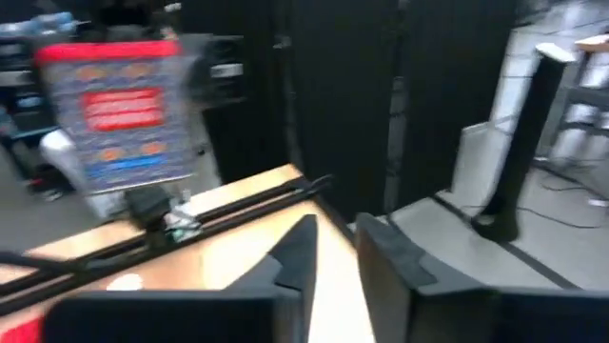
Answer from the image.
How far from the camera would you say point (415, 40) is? 139.0 centimeters
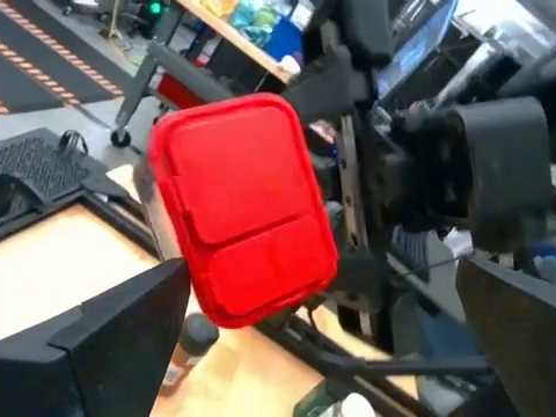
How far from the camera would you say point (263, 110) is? 11.5 centimeters
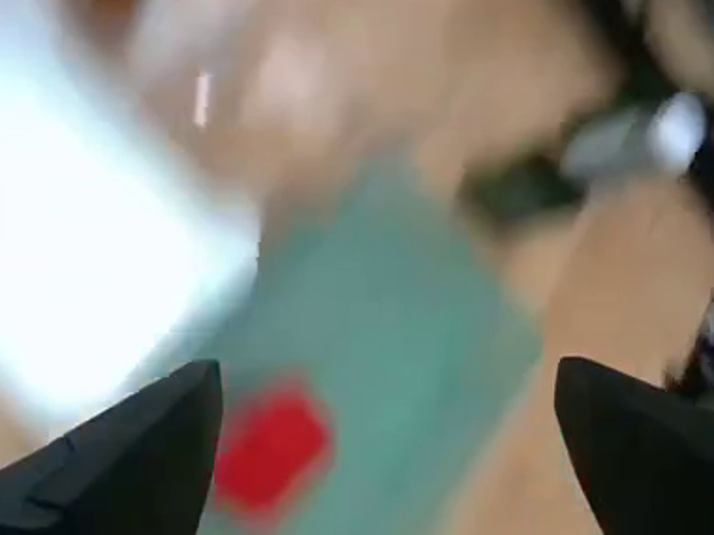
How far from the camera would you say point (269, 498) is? 29.6 centimeters
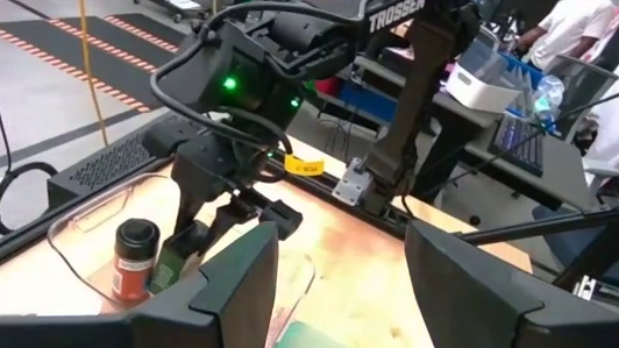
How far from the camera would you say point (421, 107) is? 59.1 centimeters
